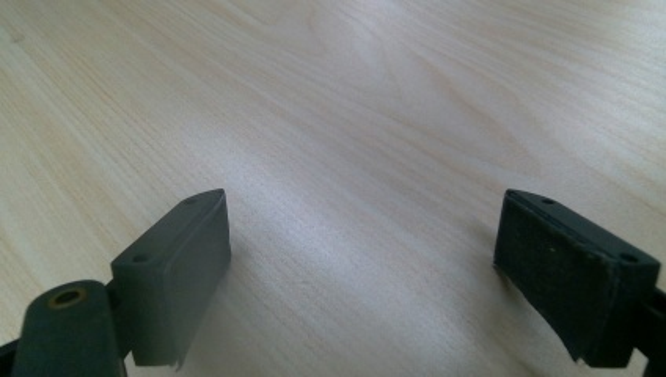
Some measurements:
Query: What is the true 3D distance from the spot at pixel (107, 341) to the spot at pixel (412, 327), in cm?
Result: 7.2 cm
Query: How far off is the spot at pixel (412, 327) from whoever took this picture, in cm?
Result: 9.3 cm
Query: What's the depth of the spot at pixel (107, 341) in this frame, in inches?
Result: 1.8 in
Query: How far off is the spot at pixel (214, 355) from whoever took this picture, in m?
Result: 0.090 m
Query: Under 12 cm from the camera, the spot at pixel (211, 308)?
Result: Yep
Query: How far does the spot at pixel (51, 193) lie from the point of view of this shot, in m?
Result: 0.114 m
